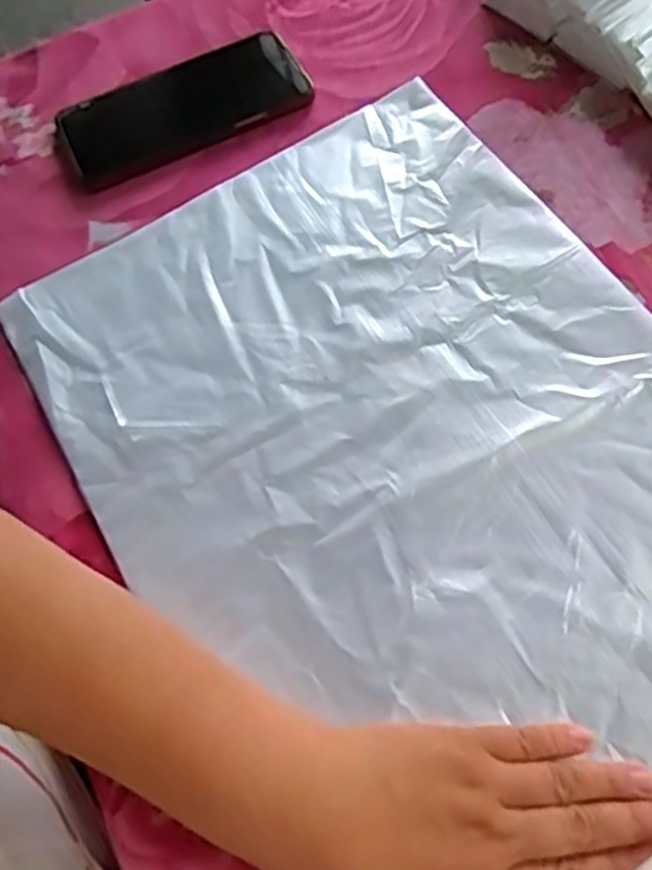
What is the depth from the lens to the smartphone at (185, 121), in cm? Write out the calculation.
Opposite edges: (61, 158), (298, 64)
Physical span across the view: about 17.5 cm
Span in pixels = sqrt((298 - 61)^2 + (158 - 64)^2) = 255 px
Focal length: about 740 px
Depth = focal length * physical span / span in pixels = 740 * 17.5 / 255 = 50.8 cm
